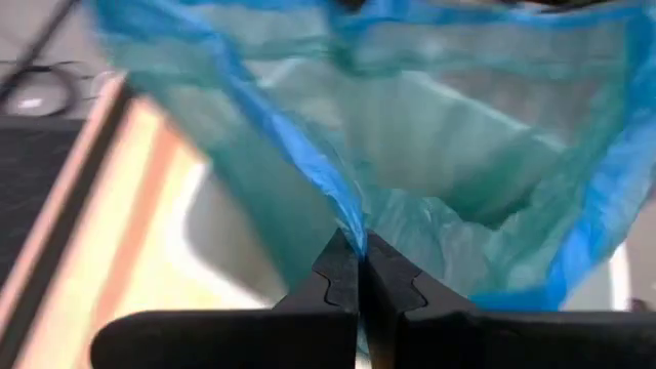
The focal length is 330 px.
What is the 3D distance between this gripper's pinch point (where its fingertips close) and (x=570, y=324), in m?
0.076

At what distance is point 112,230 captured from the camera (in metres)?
0.421

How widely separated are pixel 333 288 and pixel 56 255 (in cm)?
46.6

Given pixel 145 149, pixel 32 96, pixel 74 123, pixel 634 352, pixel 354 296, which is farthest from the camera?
pixel 32 96

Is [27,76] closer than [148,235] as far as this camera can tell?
No

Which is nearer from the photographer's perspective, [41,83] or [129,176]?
[129,176]

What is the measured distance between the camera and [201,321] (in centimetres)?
3.4

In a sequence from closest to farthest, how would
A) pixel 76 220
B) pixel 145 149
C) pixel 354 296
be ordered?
pixel 354 296
pixel 76 220
pixel 145 149

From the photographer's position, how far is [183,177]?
474mm

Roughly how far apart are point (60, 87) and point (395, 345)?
75.19 inches

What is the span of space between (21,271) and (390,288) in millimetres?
485

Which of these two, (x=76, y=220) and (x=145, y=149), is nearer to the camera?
(x=76, y=220)

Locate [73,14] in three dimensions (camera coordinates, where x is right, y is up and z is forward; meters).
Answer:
(-1.330, 0.895, 1.700)

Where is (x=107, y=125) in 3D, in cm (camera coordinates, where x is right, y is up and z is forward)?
(-33.1, 9.2, 48.8)

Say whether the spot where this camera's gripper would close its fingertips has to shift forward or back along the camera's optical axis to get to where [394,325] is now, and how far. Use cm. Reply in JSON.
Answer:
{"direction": "back", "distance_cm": 4.5}

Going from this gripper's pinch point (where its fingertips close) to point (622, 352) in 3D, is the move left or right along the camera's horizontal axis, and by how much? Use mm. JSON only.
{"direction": "right", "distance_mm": 22}

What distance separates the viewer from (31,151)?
713mm

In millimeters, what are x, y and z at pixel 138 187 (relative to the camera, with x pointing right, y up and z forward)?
(-265, 1, 456)

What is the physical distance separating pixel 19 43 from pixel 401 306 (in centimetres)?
221.6

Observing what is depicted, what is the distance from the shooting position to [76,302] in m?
0.375

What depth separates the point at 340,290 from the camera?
0.065m

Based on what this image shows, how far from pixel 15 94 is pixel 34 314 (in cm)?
155.7

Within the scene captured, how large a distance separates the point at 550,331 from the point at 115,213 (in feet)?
1.647

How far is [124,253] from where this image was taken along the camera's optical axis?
40.9cm

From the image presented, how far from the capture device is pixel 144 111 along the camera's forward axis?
520 mm

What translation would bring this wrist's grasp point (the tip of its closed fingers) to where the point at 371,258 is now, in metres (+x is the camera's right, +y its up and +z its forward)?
(0.000, 0.001, -0.027)

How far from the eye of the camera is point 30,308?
1.186 feet
